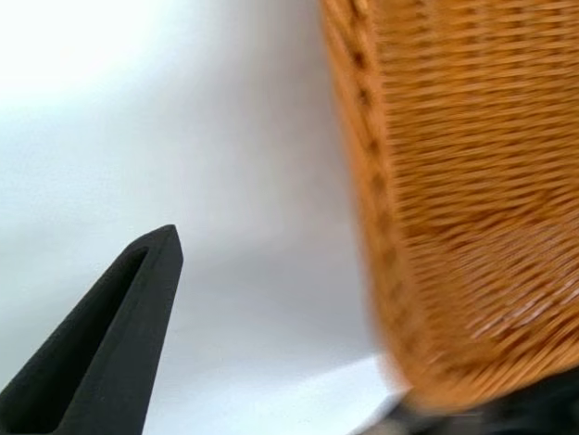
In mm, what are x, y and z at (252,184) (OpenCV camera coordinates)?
(-16, -14, 275)

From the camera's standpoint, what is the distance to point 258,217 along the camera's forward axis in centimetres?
28.0

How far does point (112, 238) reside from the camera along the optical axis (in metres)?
0.265

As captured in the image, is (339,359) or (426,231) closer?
(426,231)

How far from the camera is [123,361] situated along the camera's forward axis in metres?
0.093

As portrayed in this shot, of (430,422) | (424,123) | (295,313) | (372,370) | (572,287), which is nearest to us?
(572,287)

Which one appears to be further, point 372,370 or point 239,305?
point 372,370

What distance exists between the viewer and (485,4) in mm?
265

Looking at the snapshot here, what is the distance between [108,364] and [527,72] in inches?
9.99

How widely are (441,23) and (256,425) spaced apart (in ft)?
0.703

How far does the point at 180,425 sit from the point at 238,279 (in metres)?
0.080

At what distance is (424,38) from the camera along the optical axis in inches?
10.33

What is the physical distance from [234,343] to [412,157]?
12.3 centimetres

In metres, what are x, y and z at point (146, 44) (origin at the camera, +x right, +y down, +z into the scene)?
(-0.055, -0.067, 0.251)

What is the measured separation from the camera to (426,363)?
0.221 metres

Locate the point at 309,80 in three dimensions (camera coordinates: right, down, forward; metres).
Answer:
(0.010, -0.060, 0.270)

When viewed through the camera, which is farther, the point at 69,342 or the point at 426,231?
the point at 426,231

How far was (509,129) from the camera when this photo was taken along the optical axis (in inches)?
11.24

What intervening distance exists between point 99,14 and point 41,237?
0.091 meters

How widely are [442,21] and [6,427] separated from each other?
0.784 ft

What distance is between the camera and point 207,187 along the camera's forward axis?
271mm

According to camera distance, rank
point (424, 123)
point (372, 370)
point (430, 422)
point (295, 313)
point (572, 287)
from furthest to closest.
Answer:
point (430, 422) > point (372, 370) > point (295, 313) > point (424, 123) > point (572, 287)

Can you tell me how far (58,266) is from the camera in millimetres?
263
